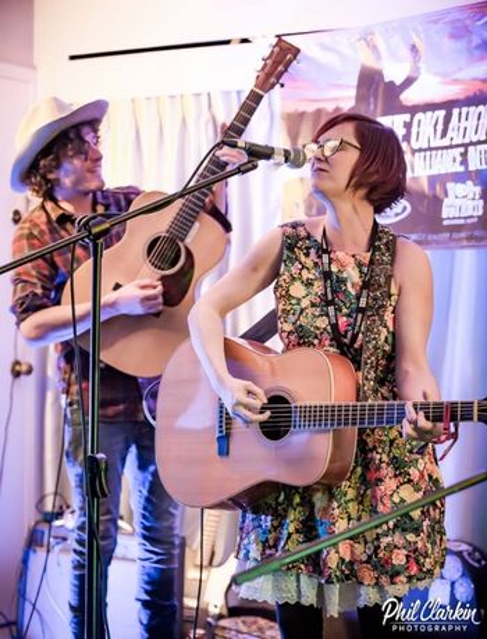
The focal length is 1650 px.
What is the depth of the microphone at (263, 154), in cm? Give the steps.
Edge pixels: (223, 145), (306, 157)
Physical size parallel to the image plane ≈ 18.0 cm
Apparent size = √((306 − 223)² + (157 − 145)²) = 84 px
Distance = focal length × physical size / apparent size = 1650 × 18.0 / 84 = 353.6 cm
